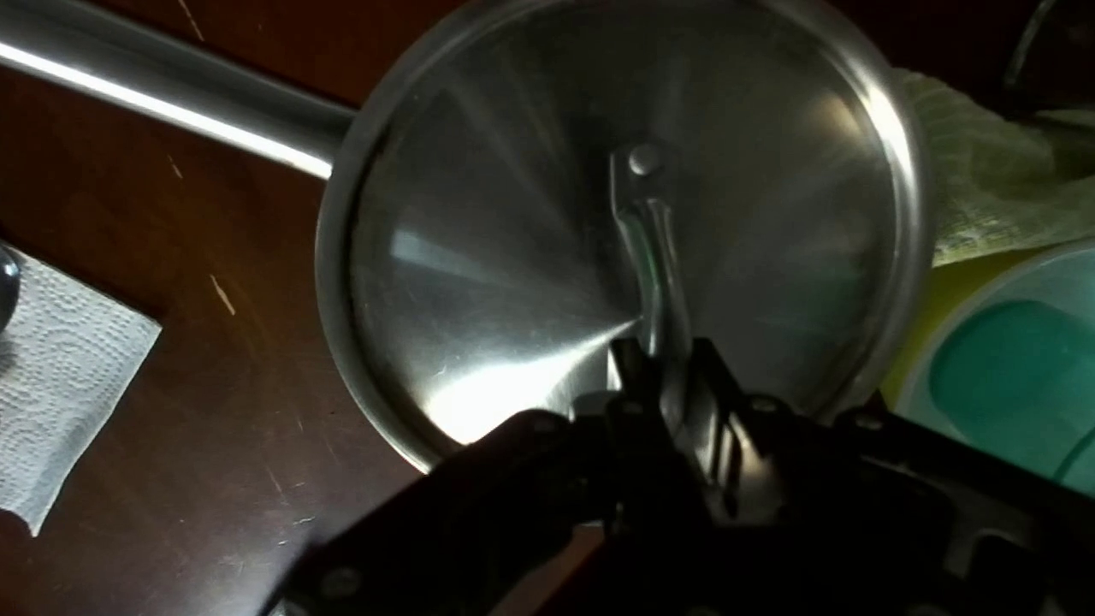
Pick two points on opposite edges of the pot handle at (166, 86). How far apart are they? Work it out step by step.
Real size ≈ 2.1 cm
Edge pixels: (156, 117), (182, 43)
Size in pixels = sqrt((182 - 156)^2 + (117 - 43)^2) = 78 px
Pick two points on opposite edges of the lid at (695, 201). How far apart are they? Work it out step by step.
Real size ≈ 17.1 cm
Edge pixels: (317, 254), (924, 170)
Size in pixels = sqrt((924 - 317)^2 + (254 - 170)^2) = 613 px
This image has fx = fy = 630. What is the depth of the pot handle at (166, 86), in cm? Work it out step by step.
Distance = focal length * real size / size in pixels = 630 * 2.1 / 78 = 17.0 cm
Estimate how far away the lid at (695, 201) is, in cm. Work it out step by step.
Distance = focal length * real size / size in pixels = 630 * 17.1 / 613 = 17.6 cm
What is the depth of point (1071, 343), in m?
0.266
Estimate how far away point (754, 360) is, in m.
0.195
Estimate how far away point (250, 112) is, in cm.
17.4
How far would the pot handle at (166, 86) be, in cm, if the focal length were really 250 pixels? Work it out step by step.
Distance = focal length * real size / size in pixels = 250 * 2.1 / 78 = 6.7 cm
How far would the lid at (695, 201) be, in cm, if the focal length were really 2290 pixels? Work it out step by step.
Distance = focal length * real size / size in pixels = 2290 * 17.1 / 613 = 63.9 cm
